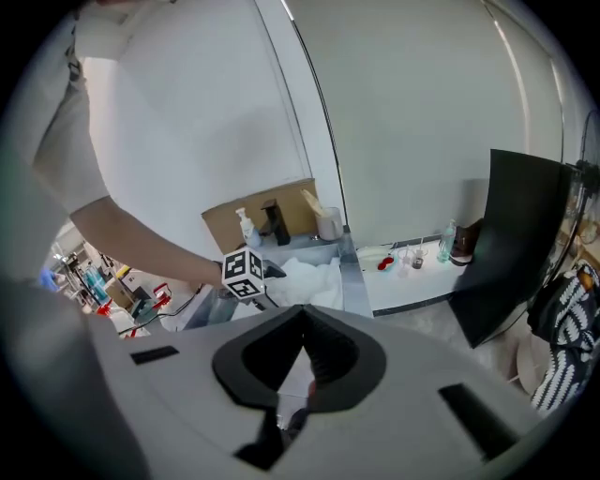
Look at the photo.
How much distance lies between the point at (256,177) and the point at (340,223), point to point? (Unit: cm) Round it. I'd say 39 cm.
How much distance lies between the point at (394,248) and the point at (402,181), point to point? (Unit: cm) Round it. I'd say 44 cm.
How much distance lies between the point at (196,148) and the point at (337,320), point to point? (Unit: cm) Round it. I'd say 81 cm.
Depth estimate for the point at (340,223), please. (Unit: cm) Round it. Around 46 cm.
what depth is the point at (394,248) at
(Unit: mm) Around 851 mm.
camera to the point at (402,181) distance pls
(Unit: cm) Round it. Estimated at 64 cm.
